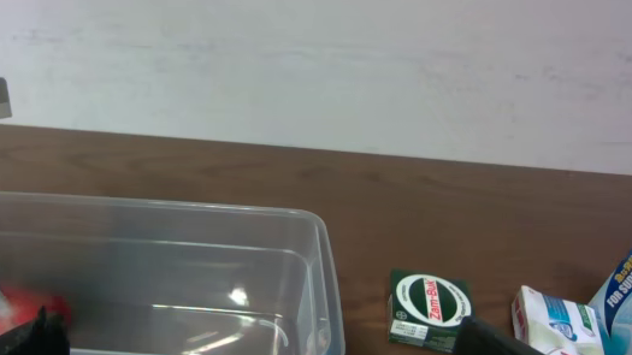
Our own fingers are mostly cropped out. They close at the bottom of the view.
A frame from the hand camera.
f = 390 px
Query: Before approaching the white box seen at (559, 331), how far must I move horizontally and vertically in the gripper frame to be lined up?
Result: 21.0 cm right, 12.4 cm down
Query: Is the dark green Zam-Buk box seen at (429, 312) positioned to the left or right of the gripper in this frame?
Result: Right
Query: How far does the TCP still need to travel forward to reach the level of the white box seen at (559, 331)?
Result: Approx. 14.0 cm
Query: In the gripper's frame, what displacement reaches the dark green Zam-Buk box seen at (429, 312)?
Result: 12.6 cm right, 12.6 cm down, 16.2 cm forward
